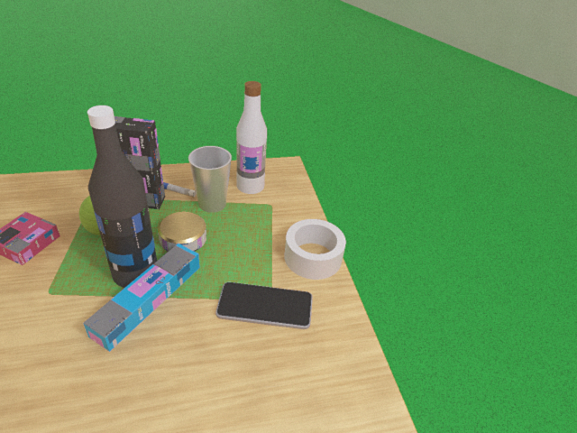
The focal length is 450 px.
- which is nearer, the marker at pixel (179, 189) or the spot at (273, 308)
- The spot at (273, 308).
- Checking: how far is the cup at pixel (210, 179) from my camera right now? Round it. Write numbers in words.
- Eighty-three centimetres.
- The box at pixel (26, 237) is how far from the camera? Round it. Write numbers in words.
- Seventy-seven centimetres.
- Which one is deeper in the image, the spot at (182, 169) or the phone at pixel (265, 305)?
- The spot at (182, 169).
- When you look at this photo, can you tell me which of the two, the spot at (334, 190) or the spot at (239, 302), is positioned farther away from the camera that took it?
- The spot at (334, 190).
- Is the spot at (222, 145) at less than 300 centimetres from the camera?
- Yes.
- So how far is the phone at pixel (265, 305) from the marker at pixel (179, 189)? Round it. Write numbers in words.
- Thirty-four centimetres.
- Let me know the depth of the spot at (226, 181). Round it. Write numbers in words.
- Eighty-six centimetres.
